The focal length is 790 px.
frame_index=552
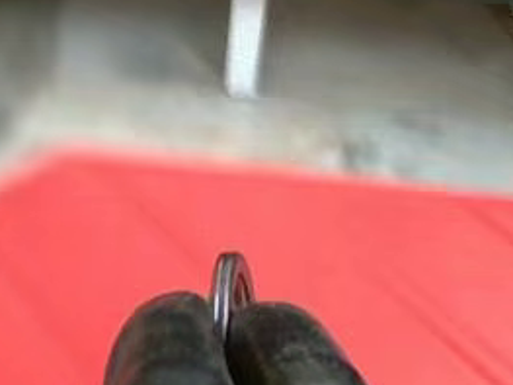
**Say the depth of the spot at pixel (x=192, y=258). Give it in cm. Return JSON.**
{"result_cm": 25.1}

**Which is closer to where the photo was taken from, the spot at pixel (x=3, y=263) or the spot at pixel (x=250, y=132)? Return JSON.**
{"result": "spot at pixel (x=3, y=263)"}

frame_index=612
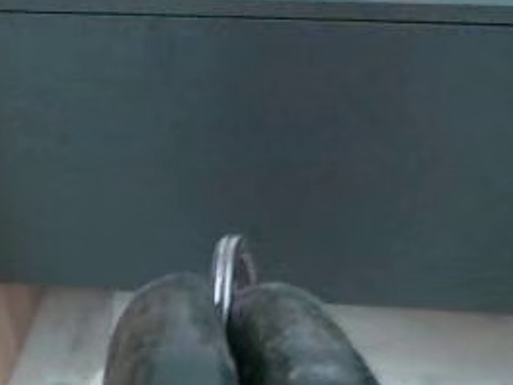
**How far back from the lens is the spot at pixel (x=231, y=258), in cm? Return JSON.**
{"result_cm": 10.1}

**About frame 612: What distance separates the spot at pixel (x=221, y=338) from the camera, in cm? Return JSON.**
{"result_cm": 7.4}

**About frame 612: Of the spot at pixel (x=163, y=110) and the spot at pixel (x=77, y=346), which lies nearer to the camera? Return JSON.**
{"result": "spot at pixel (x=163, y=110)"}

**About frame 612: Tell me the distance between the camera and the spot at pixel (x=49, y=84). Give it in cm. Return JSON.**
{"result_cm": 73.0}

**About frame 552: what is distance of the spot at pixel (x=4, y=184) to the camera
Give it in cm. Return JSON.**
{"result_cm": 26.8}

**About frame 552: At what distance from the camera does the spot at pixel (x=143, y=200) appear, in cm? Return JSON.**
{"result_cm": 26.8}

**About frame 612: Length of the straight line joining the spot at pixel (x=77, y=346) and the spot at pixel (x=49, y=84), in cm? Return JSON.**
{"result_cm": 49.5}

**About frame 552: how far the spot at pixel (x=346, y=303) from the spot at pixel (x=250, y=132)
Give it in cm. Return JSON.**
{"result_cm": 74.0}

